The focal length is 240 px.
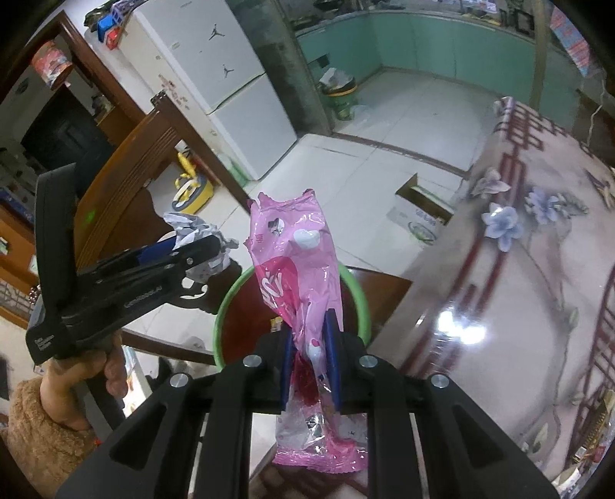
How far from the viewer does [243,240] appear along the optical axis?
134.0 centimetres

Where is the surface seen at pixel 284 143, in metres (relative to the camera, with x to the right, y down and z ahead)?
(-0.172, -0.827, 1.545)

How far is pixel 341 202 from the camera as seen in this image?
1.24 m

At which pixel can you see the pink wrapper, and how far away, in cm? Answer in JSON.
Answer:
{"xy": [295, 276], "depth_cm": 10.9}

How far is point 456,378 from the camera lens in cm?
16.3

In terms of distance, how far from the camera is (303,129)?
64.34 inches

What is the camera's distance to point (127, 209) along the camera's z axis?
0.30 meters

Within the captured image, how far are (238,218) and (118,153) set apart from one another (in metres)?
1.20

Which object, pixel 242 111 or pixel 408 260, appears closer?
pixel 408 260

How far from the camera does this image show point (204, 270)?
0.19 m

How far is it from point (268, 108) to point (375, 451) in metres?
1.64

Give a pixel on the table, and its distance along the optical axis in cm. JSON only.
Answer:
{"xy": [499, 288], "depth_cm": 18.0}

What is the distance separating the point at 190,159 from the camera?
1473 millimetres

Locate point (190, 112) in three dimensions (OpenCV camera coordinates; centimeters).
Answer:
(-70.4, -87.7, 108.4)

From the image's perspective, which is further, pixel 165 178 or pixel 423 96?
pixel 165 178

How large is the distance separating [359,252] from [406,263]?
226 mm

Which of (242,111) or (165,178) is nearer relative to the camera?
(242,111)

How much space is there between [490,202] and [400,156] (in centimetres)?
121.0

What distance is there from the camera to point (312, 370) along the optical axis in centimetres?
10.3
